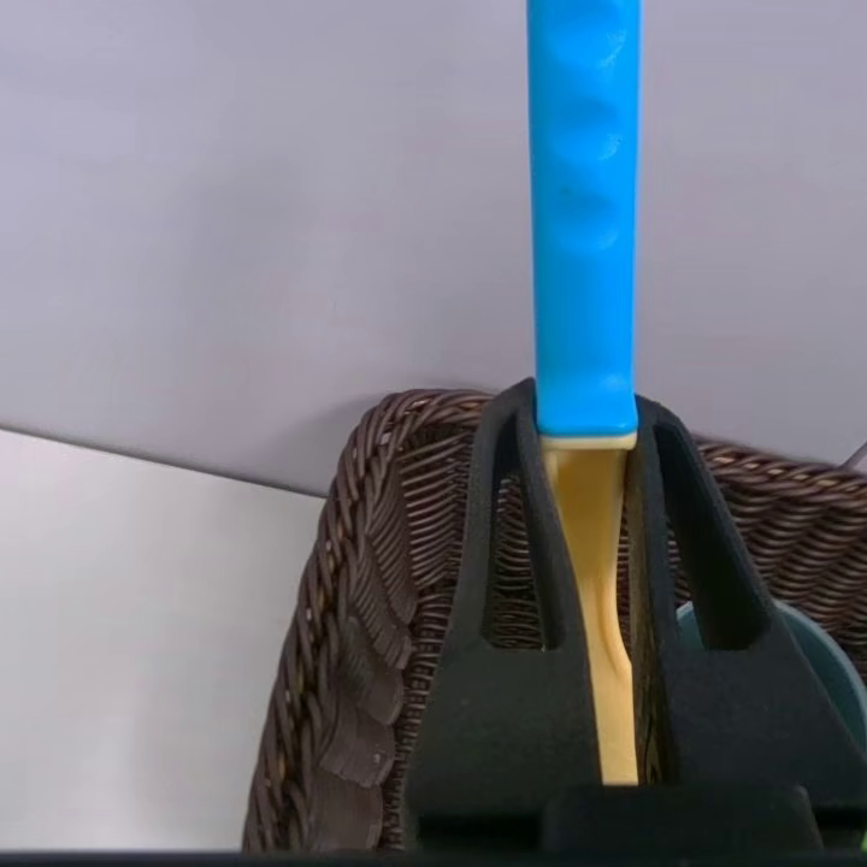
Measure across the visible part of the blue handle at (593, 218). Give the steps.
True size ~ 1.3 cm
Edge pixels: (532, 218), (635, 218)
Apparent size = 635 - 532 = 103 px
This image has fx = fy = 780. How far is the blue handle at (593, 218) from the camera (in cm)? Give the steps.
Depth = focal length * true size / apparent size = 780 * 1.3 / 103 = 9.8 cm
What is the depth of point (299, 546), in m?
0.357
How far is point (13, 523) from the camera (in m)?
0.336
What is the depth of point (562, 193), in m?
0.098
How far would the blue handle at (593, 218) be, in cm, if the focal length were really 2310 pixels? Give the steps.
Depth = focal length * true size / apparent size = 2310 * 1.3 / 103 = 29.2 cm
